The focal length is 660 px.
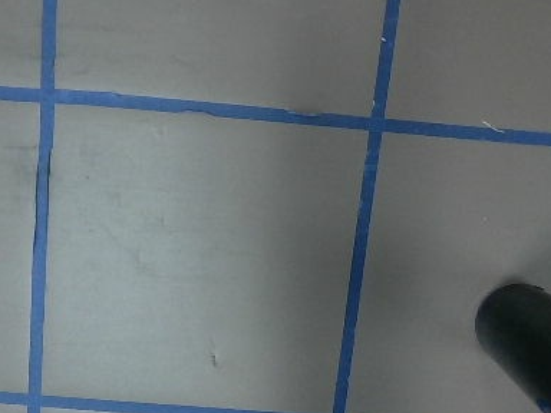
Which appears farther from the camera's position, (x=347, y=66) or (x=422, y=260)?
(x=422, y=260)

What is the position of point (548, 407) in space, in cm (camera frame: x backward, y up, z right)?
(-41.5, -12.2, 16.5)

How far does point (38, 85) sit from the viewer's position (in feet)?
1.535

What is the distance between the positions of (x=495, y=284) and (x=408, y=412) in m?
0.124

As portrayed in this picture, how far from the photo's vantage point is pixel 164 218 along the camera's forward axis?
495 millimetres

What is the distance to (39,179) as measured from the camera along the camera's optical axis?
48.1cm

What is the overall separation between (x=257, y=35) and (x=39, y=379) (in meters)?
0.312

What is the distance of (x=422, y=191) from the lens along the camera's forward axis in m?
0.508

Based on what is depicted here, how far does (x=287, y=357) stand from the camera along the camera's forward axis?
52.4 cm

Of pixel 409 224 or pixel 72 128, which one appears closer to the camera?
pixel 72 128

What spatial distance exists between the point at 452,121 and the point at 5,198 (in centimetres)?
33.7

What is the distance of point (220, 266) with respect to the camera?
506 mm

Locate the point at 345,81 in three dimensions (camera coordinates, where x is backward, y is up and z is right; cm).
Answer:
(-48.7, 9.2, 5.0)

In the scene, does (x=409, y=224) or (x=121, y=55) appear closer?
(x=121, y=55)

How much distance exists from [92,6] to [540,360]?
1.252ft

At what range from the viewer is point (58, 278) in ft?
1.628

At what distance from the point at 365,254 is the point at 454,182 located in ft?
0.281

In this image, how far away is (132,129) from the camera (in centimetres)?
48.0

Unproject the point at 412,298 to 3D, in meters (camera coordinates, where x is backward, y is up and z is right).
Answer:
(-0.524, -0.072, 0.106)

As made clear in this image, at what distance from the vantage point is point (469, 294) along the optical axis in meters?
0.528

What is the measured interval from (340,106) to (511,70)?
0.127 metres
